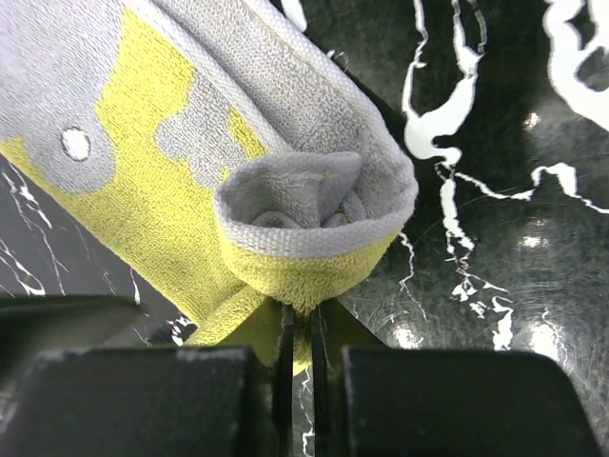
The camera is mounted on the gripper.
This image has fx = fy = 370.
Prompt: Report the point-to-point distance between the spot at (344, 177) and the spot at (548, 410). [inches]
Response: About 3.6 inches, straight-line.

Prompt: Estimate how far from the lens the spot at (177, 247) is. [inches]
Response: Roughly 6.6 inches.

Prompt: Can you tell how far the spot at (344, 177) is from the camera? [inches]
Response: I'd estimate 4.6 inches.

Prompt: Work out which of the spot at (548, 410) and the spot at (554, 197) is closer to the camera.
Response: the spot at (548, 410)

Prompt: So how far away from us is the spot at (222, 69) in this picture? [inches]
Response: It's 4.9 inches away.

Prompt: What is the depth value of the spot at (266, 125)? [inches]
Response: Approximately 5.0 inches.

Prompt: Say the depth of the spot at (264, 34). [inches]
Response: It's 4.6 inches away.

